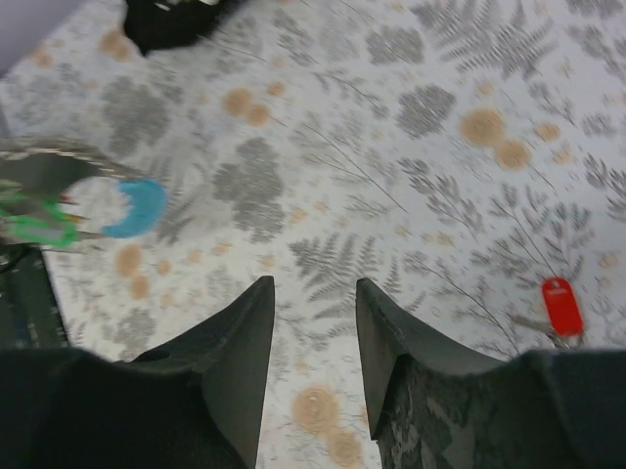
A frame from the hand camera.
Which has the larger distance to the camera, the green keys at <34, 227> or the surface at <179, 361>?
the green keys at <34, 227>
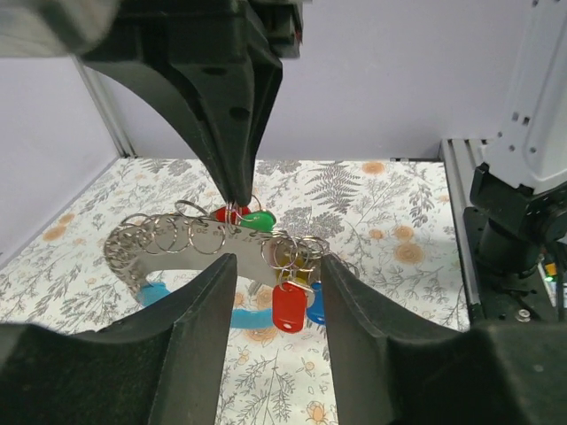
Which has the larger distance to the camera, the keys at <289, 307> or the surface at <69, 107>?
the surface at <69, 107>
